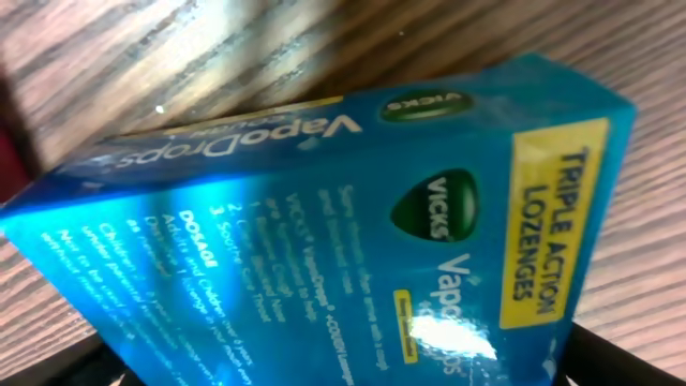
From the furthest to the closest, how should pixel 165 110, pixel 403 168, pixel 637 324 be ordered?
pixel 637 324
pixel 165 110
pixel 403 168

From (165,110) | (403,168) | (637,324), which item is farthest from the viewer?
(637,324)

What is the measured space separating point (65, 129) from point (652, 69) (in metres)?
0.109

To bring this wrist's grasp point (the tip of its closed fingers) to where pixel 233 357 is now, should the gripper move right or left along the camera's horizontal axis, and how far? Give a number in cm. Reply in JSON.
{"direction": "left", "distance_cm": 2.0}

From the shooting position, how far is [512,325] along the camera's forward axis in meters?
0.059

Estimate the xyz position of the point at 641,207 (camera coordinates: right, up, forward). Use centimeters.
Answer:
(7.0, -0.4, 8.0)

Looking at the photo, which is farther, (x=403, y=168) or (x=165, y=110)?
(x=165, y=110)

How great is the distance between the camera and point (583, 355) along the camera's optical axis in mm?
66

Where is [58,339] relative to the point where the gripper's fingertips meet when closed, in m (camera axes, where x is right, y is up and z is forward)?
(-0.083, -0.009, 0.007)

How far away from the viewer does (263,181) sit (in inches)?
1.74

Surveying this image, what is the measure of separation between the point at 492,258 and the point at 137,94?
6.6 centimetres

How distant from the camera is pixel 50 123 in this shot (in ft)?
0.215

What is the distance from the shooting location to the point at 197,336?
0.201 feet

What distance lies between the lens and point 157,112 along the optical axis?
0.065 metres

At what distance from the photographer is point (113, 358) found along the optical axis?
0.068 meters

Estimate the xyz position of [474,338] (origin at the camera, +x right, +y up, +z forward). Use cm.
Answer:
(2.4, -2.6, 6.0)

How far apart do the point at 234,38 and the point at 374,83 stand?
25 millimetres

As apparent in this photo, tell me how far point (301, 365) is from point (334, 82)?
0.173 feet

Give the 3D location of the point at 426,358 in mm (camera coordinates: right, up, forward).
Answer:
(16, -31, 64)

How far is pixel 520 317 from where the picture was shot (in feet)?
0.190

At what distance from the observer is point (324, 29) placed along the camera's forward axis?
5.8 cm

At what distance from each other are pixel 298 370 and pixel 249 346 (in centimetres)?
1.1

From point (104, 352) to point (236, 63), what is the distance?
61 millimetres

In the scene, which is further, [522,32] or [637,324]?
[637,324]

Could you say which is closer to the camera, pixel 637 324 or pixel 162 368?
pixel 162 368

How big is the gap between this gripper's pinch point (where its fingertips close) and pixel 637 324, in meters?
0.092
